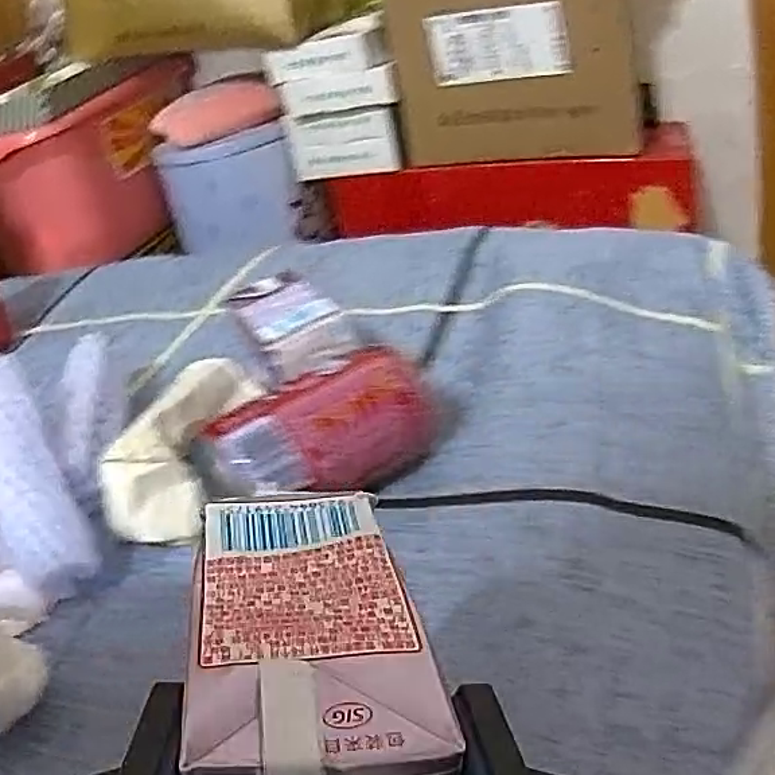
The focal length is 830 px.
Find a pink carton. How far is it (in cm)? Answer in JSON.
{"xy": [323, 743], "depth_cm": 10.2}
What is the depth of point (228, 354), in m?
0.45
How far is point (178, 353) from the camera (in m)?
0.47
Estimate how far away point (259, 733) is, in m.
0.10
